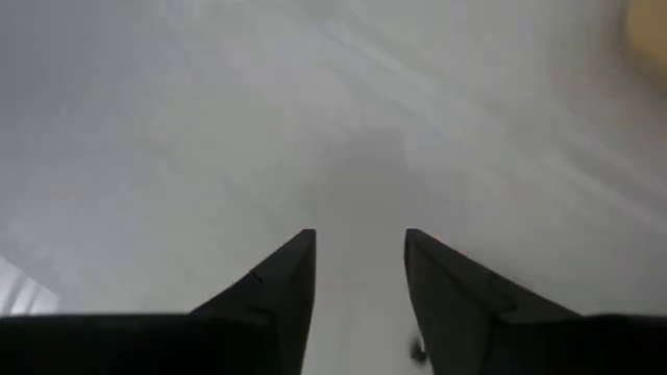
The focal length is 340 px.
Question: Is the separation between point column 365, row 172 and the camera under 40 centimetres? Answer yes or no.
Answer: Yes

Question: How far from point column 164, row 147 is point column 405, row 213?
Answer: ~170 millimetres

